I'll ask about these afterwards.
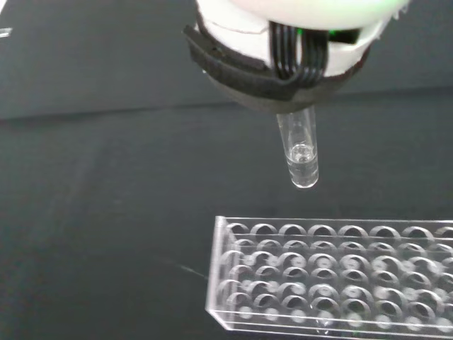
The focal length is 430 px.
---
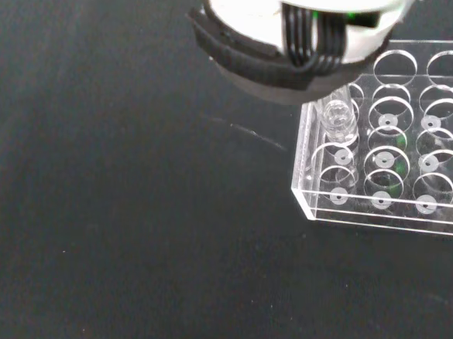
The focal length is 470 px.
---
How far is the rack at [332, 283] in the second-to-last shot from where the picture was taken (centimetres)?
40 cm
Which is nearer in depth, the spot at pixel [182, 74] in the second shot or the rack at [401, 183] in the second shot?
the rack at [401, 183] in the second shot
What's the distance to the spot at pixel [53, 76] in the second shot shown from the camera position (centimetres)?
37 cm
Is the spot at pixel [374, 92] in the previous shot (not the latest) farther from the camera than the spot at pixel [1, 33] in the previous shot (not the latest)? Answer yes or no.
no
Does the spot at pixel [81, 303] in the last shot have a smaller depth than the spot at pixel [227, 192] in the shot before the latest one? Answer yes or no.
yes
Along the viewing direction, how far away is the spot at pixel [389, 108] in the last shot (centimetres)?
29 cm
